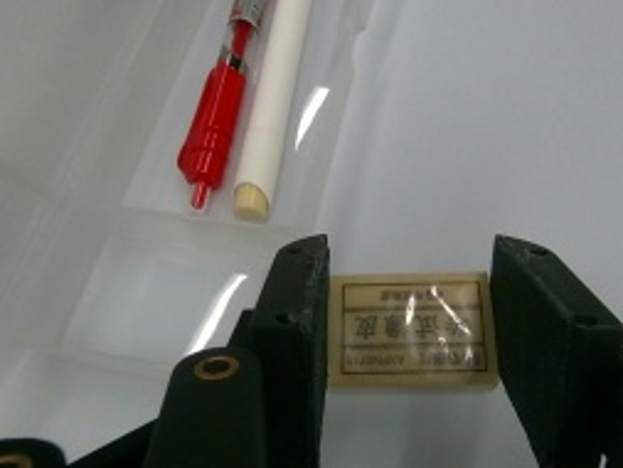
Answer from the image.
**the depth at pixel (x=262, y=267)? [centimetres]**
approximately 16.3 centimetres

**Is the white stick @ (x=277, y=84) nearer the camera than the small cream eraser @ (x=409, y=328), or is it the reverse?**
the small cream eraser

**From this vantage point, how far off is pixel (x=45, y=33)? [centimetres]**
approximately 23.5 centimetres

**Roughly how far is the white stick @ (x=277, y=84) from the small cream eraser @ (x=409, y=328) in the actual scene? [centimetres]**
approximately 11.1 centimetres

